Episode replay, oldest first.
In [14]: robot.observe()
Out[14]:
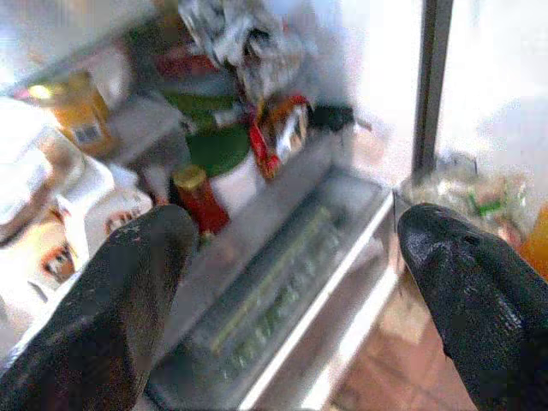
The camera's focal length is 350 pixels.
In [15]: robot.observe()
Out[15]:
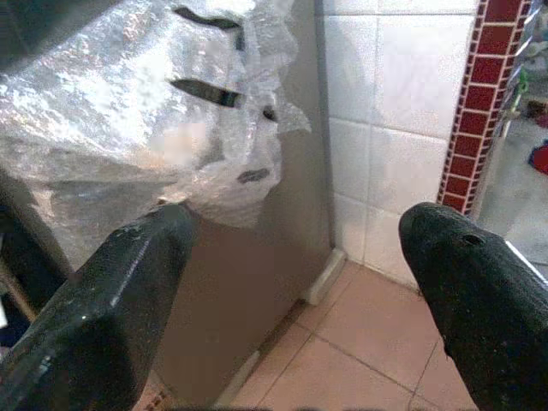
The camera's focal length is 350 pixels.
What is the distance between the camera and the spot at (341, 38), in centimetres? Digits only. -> 73.0
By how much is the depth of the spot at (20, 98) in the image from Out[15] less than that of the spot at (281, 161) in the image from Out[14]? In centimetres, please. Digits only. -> 17.4
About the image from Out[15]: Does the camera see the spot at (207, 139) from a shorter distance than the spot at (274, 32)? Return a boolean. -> True
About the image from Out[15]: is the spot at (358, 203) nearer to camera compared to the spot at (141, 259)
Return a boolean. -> False
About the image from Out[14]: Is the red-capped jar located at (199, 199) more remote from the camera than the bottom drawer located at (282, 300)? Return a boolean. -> False
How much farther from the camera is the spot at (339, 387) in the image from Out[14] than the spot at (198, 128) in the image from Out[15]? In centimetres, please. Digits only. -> 40.2
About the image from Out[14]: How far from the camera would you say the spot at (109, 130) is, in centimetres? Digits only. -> 39.6
